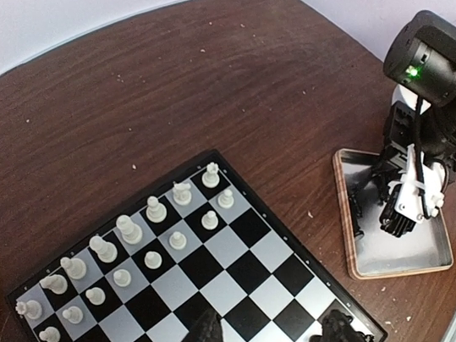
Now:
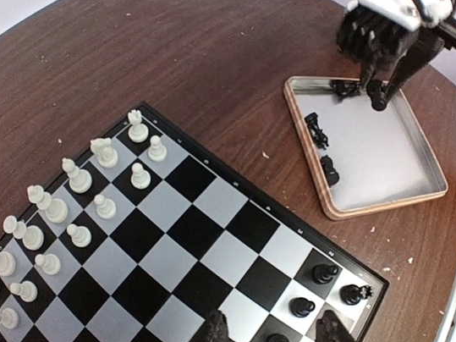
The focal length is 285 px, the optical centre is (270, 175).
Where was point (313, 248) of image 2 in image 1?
[335, 298]
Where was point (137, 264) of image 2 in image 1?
[198, 290]
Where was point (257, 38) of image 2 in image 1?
[316, 100]
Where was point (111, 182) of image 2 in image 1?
[183, 218]
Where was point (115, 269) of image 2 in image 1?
[179, 291]
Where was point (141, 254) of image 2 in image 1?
[203, 283]
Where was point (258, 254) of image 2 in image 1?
[294, 297]
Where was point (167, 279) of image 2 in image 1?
[220, 306]
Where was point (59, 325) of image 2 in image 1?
[121, 328]
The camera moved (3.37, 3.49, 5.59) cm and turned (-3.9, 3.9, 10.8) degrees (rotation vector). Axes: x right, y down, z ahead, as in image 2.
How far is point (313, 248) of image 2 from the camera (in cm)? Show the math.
In image 1: (335, 298)
Lens distortion: too large to triangulate
Estimated depth ≈ 22.1 cm
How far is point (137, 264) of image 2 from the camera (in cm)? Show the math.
In image 1: (198, 290)
Lens distortion: too large to triangulate
Estimated depth ≈ 18.3 cm
